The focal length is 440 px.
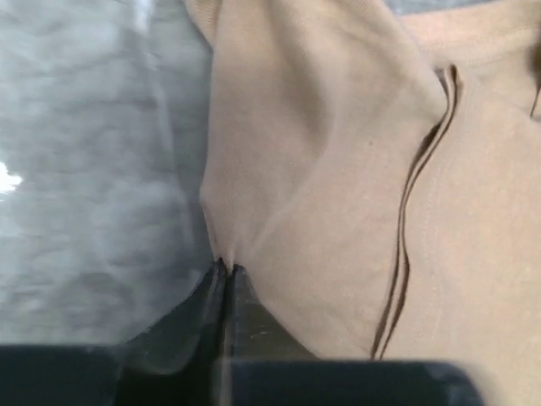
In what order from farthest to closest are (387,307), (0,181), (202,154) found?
1. (387,307)
2. (202,154)
3. (0,181)

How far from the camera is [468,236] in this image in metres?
0.187

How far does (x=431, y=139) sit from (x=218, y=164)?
0.281 ft

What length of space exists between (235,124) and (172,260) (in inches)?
1.95

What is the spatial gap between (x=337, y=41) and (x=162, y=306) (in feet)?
0.326

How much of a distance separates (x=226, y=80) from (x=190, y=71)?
0.012 metres

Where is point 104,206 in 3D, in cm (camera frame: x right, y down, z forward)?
(-5.2, 0.1, 13.3)

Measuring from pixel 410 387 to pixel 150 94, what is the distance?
0.124 metres

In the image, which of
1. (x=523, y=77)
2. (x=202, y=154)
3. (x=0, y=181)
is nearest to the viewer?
(x=0, y=181)

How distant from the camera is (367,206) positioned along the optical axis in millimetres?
165

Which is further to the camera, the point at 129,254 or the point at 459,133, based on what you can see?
the point at 459,133

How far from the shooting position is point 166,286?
0.471ft

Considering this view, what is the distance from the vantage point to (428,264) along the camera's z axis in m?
0.178

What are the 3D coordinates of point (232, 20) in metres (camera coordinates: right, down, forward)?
(-0.012, -0.057, 0.138)

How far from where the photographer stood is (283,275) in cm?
15.4

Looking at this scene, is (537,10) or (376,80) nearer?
(376,80)

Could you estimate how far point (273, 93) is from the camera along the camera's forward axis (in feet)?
0.474

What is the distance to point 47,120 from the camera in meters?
0.124

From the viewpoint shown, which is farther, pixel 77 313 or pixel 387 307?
pixel 387 307

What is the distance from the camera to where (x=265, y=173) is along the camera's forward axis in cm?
14.6

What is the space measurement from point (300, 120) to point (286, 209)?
0.030 metres

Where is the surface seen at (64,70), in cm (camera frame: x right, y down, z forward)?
(-6.0, -3.9, 12.5)

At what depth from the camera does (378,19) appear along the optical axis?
14.3cm
